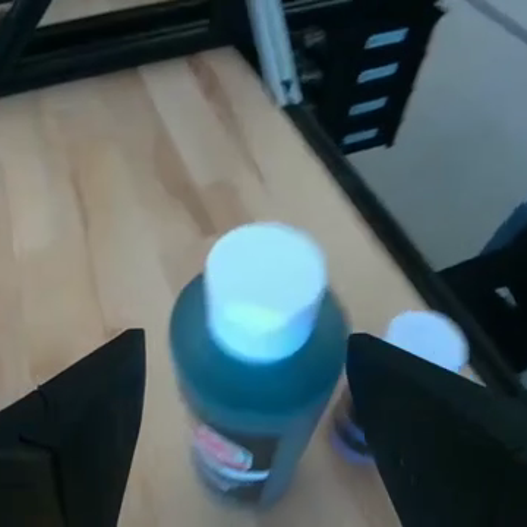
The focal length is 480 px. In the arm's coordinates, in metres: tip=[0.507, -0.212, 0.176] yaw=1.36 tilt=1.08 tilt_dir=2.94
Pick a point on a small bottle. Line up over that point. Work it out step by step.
Small bottle: pixel (261, 331)
Going straight down, the gripper lands at: (248, 350)
Error right in the picture ≈ 0.002 m
Error up in the picture ≈ 0.001 m
Picture right, in the arm's axes = (cos(yaw), sin(yaw)) = (cos(1.36), sin(1.36)) = (0.209, 0.978)
Picture up, in the arm's axes = (-sin(yaw), cos(yaw)) = (-0.978, 0.209)
Move = error right * picture right + error up * picture up = 0.002 * (0.209, 0.978) + 0.001 * (-0.978, 0.209) = (-0.001, 0.002) m
Target = tip + move = (0.507, -0.212) + (-0.001, 0.002) = (0.506, -0.210) m
Distance to move = sqrt((-0.001)^2 + 0.002^2) = 0.002 m
Already lined up (within 0.02 m)? 0.002 < 0.02, so yes
